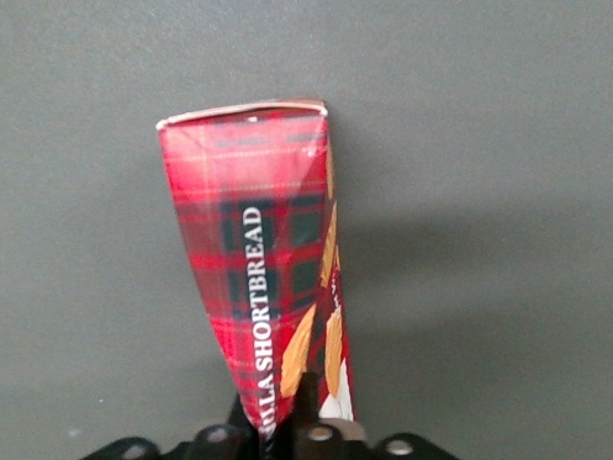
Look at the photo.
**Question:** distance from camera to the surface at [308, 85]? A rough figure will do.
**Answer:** The camera is 21 cm from the surface at [308, 85].

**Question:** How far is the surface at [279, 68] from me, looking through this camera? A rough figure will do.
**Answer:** Somewhere near 21 cm.

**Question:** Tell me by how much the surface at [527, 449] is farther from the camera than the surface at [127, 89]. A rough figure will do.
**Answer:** That's about 5 cm.

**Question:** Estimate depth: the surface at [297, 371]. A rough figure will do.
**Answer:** That's 13 cm.

